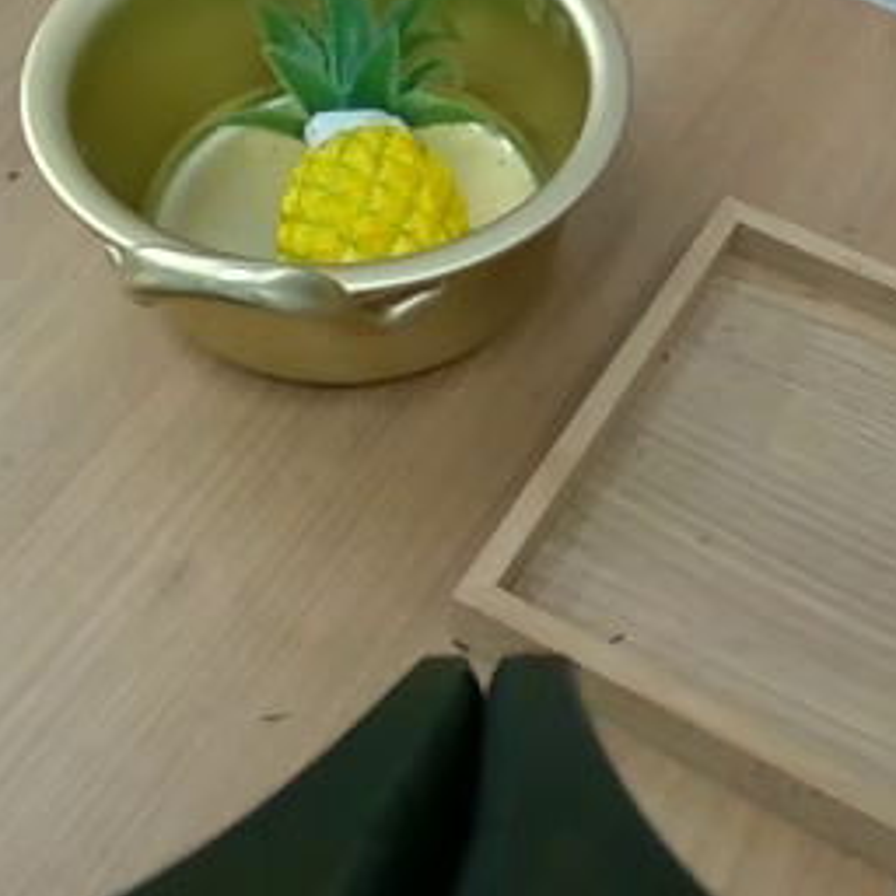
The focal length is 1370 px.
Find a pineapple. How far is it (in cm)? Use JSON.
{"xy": [376, 194], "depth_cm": 37.5}
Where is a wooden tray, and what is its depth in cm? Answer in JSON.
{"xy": [890, 554], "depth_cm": 37.3}
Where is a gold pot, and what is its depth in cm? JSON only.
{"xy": [141, 54], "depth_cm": 41.2}
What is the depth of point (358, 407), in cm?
39.8
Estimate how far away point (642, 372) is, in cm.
38.9
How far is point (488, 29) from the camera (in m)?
0.44
